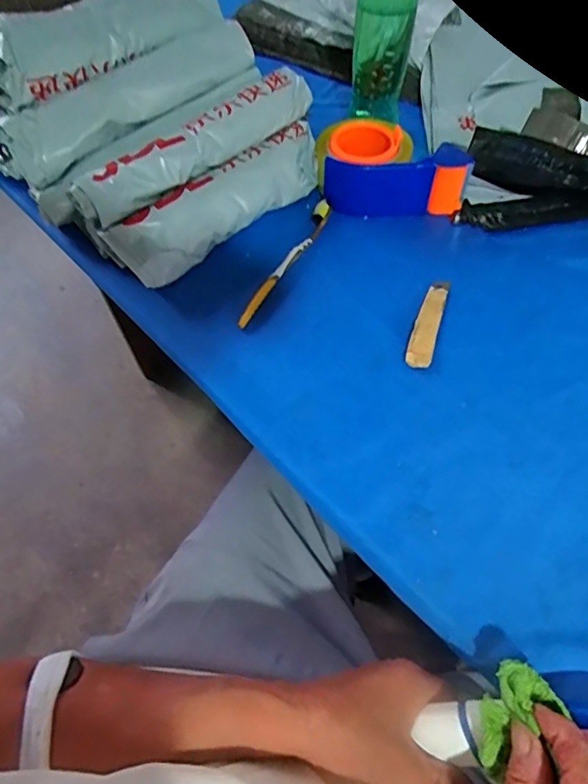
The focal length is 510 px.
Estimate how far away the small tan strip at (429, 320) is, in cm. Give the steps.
Opposite edges: (437, 282), (416, 369)
Actual size: about 8.3 cm
Size in pixels = sqrt((437 - 416)^2 + (369 - 282)^2) = 89 px
Distance from the camera = focal length * actual size / size in pixels = 510 * 8.3 / 89 = 47.6 cm
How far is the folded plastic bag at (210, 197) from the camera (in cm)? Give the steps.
Opposite edges: (112, 255), (314, 140)
Actual size: about 24.0 cm
Size in pixels = sqrt((314 - 112)^2 + (255 - 140)^2) = 232 px
Distance from the camera = focal length * actual size / size in pixels = 510 * 24.0 / 232 = 52.8 cm
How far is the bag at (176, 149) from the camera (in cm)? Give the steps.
Opposite edges: (78, 210), (305, 82)
Actual size: about 26.1 cm
Size in pixels = sqrt((305 - 78)^2 + (210 - 82)^2) = 261 px
Distance from the camera = focal length * actual size / size in pixels = 510 * 26.1 / 261 = 51.0 cm
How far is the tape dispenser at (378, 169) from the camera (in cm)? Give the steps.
Opposite edges: (317, 165), (472, 165)
Actual size: about 16.7 cm
Size in pixels = 472 - 317 = 155 px
Distance from the camera = focal length * actual size / size in pixels = 510 * 16.7 / 155 = 54.9 cm
